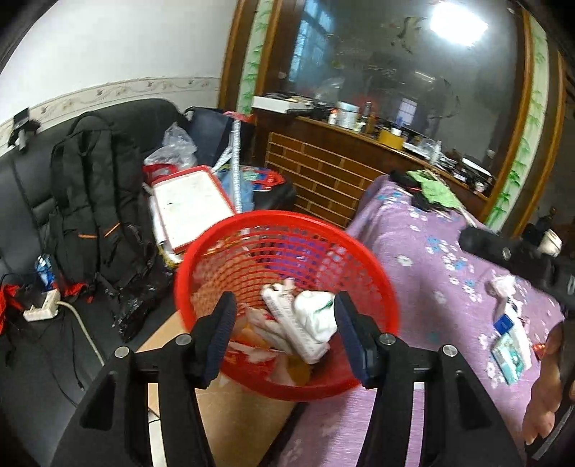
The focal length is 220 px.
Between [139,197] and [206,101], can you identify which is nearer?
[139,197]

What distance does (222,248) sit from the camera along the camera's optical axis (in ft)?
0.740

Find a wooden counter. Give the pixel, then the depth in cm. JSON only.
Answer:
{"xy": [341, 169], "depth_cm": 89.6}

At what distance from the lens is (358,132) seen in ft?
2.750

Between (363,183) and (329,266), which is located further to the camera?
(363,183)

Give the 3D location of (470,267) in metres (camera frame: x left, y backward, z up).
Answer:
(-0.385, -0.338, -0.059)

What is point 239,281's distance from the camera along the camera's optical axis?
25.7cm

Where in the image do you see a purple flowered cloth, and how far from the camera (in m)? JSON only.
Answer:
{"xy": [413, 287], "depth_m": 0.261}

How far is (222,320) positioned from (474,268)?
497mm

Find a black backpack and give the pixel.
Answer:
[93, 194]

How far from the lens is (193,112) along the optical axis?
0.840 m

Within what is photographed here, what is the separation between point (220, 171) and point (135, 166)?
363mm

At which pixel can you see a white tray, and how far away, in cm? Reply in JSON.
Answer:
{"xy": [190, 208], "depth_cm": 62.4}

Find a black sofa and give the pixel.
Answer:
(28,201)

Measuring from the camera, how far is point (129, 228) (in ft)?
1.631

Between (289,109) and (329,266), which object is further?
(289,109)

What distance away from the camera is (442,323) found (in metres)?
0.217

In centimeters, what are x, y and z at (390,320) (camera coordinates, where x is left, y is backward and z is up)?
(-9.7, -18.1, -7.7)

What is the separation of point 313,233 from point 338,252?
0.126 feet

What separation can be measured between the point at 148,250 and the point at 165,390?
61.0 cm

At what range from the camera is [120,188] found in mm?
463

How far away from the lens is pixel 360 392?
5.92 inches

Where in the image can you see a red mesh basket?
(230,248)
